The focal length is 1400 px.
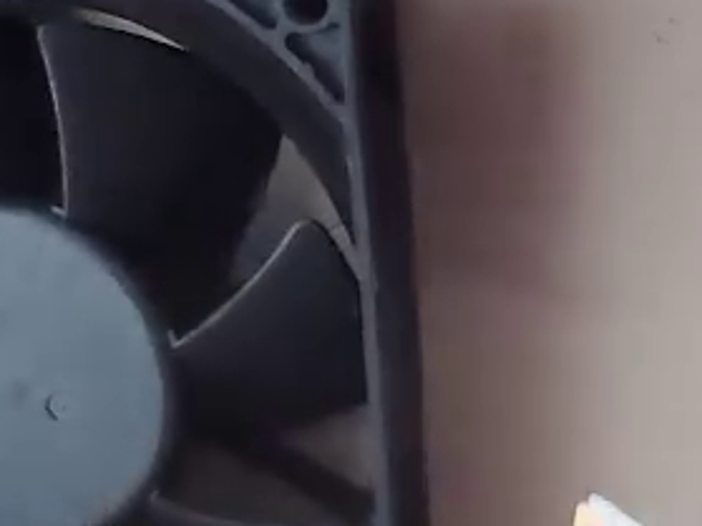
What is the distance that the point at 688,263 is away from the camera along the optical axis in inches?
6.74

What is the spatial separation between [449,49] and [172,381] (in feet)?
0.175

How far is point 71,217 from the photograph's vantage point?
0.156 m

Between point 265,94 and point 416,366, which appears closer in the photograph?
point 265,94

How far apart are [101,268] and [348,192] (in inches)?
1.13

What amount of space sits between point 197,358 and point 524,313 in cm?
4.3

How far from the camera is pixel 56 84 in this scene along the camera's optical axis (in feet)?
0.505

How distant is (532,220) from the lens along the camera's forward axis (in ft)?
0.569

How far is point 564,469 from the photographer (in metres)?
0.180

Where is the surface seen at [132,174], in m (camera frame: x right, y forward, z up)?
(-0.025, 0.159, 0.010)

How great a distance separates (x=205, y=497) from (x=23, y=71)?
0.189ft

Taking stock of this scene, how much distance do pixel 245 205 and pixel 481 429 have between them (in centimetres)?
4.3

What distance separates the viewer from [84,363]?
15.6cm

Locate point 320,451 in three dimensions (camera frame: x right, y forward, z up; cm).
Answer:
(-0.4, 17.4, -2.4)

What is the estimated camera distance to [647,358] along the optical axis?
17.5 centimetres

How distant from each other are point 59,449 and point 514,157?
6.6cm

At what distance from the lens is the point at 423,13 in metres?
0.170

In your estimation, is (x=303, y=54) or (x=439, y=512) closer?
(x=303, y=54)

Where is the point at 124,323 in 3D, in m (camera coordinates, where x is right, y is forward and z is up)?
(-0.025, 0.155, -0.007)

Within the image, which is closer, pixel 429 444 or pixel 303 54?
pixel 303 54

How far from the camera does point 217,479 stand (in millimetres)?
173
